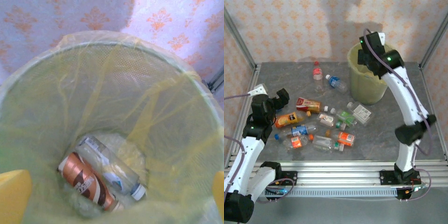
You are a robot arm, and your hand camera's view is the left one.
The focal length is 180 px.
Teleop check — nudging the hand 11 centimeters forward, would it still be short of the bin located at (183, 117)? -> yep
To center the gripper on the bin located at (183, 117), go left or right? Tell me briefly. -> My answer: right.
